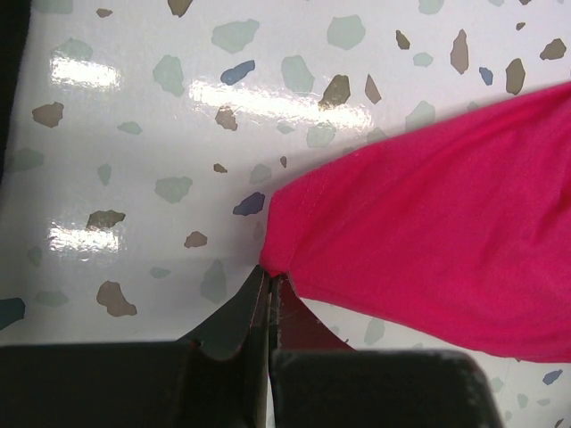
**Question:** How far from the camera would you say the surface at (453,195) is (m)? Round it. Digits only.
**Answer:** 0.19

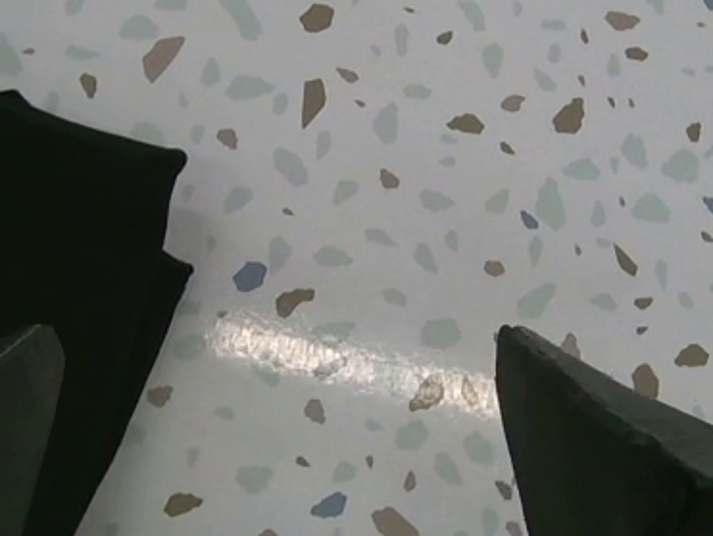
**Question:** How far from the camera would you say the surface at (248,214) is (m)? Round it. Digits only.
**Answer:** 0.34

